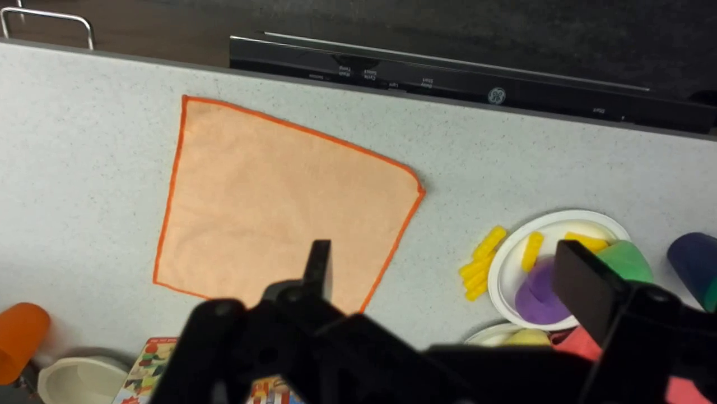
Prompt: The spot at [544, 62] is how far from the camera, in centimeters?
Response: Close to 125.0 cm.

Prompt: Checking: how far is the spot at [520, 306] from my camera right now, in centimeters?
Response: 52.0 cm.

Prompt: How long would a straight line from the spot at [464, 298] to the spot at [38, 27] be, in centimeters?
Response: That's roughly 141.4 cm.

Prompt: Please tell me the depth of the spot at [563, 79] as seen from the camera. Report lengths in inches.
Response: 19.7 in.

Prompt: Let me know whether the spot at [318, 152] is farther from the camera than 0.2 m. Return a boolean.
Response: True

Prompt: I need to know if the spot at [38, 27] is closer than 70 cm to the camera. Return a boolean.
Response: False

